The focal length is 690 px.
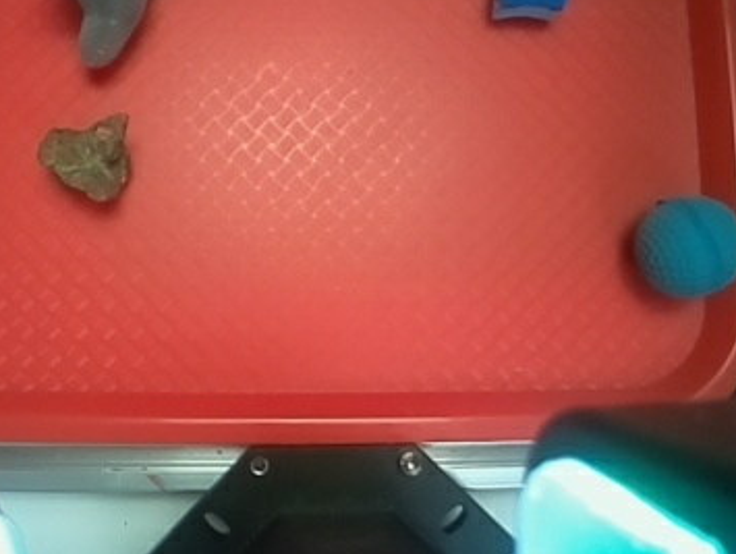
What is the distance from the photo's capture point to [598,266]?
0.999 feet

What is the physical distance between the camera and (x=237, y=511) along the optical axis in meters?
0.262

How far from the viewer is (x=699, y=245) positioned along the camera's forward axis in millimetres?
277

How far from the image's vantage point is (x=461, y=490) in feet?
0.913

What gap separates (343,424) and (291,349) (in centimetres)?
3.7

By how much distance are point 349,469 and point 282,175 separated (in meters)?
0.123

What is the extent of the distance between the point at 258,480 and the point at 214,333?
0.202 ft

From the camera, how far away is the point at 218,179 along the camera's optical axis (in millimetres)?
282

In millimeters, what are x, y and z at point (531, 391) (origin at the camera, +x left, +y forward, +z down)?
(-69, 299, 48)

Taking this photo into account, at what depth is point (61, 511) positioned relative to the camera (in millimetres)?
269

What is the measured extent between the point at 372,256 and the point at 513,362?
0.244 ft

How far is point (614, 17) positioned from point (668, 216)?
0.314 ft

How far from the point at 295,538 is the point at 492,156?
0.174 meters

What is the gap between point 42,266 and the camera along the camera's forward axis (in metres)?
0.269

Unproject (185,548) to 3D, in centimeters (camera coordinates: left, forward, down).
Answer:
(7.0, 25.9, 10.6)

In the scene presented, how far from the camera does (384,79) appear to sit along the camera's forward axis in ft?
0.966

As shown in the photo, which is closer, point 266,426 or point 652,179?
point 266,426

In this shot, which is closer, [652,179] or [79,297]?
[79,297]

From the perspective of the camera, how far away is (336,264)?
0.288 m

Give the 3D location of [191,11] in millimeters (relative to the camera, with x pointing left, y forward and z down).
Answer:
(74, 283, -114)
